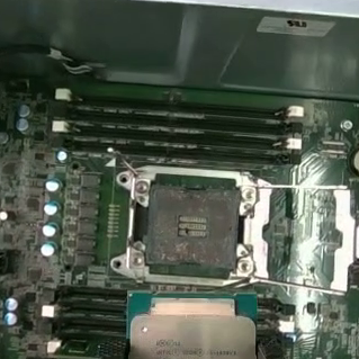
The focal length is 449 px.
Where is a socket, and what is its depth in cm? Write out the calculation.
Position in the image: (192, 229)
Edge pixels: (130, 223), (264, 229)
Size in the image = √((264 − 130)² + (229 − 223)²) = 134 px
True size ≈ 8.6 cm
Depth = focal length × true size / size in the image = 449 × 8.6 / 134 = 28.8 cm
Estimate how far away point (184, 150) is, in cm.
29.4
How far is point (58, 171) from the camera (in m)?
0.293
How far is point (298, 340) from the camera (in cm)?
29.3
